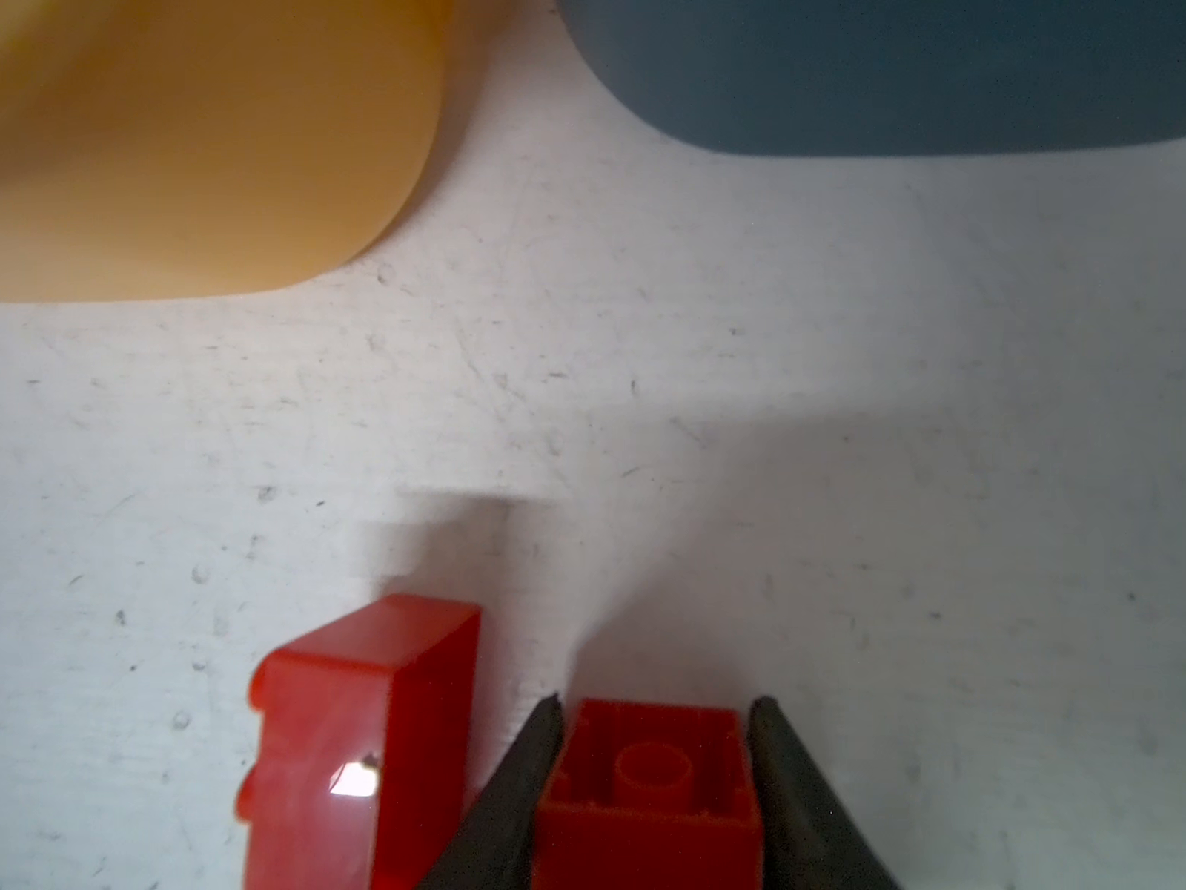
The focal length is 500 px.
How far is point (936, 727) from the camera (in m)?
0.097
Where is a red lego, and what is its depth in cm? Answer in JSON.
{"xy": [350, 792], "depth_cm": 7.2}
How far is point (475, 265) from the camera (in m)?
0.103
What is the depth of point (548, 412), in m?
0.102
